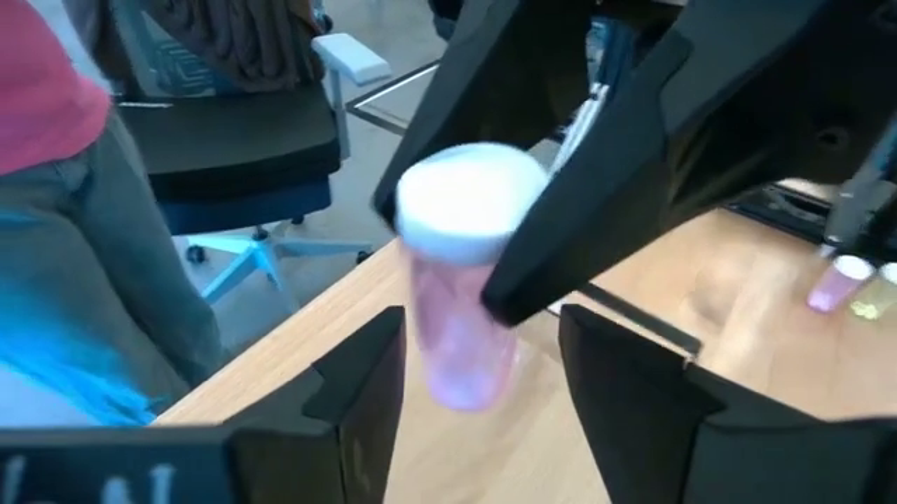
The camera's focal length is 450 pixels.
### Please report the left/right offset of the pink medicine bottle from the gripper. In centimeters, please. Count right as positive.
-0.6

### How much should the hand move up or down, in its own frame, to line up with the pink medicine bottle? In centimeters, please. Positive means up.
3.8

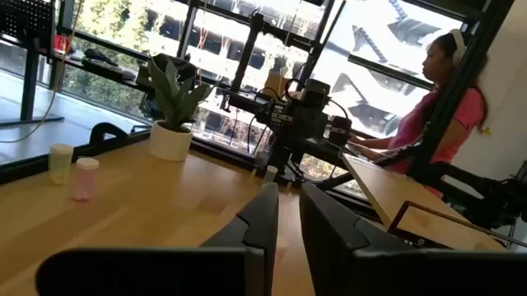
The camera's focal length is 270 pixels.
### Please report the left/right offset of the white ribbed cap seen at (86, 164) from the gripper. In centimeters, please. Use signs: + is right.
-27.0

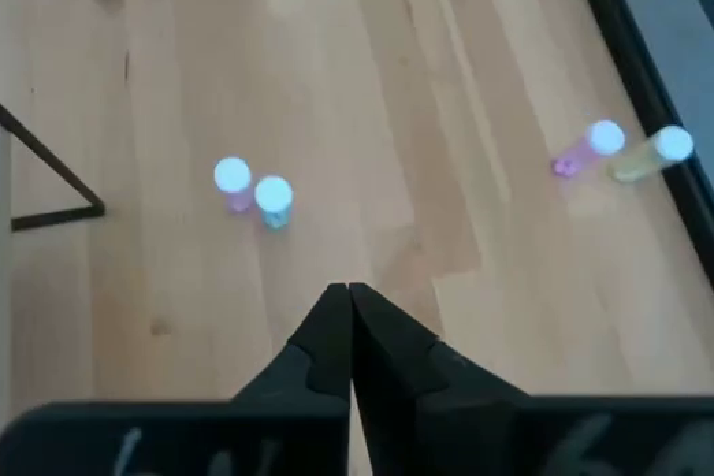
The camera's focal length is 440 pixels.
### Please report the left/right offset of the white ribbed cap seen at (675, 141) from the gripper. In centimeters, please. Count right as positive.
28.9

